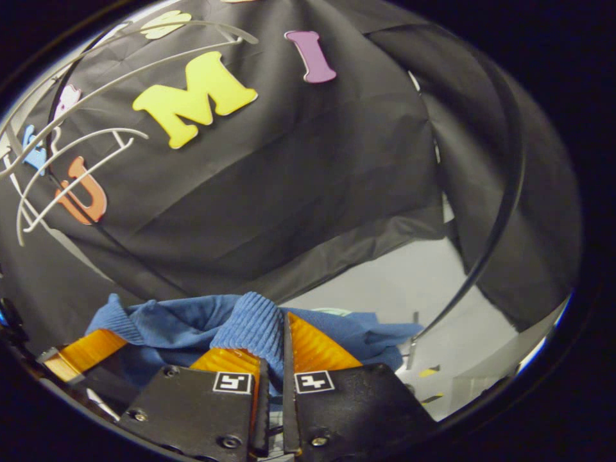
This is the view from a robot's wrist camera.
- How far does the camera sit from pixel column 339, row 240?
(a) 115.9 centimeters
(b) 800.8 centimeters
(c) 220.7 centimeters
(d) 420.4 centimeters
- a
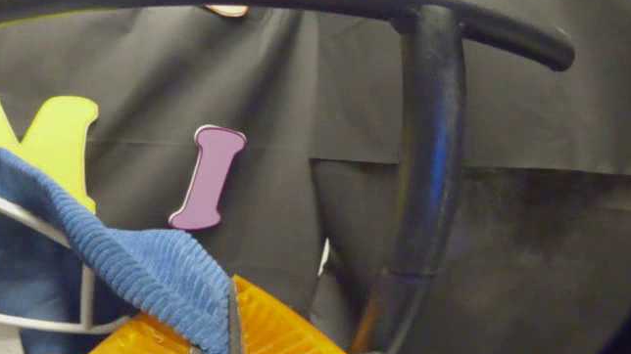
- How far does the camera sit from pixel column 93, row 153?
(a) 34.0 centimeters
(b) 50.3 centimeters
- b
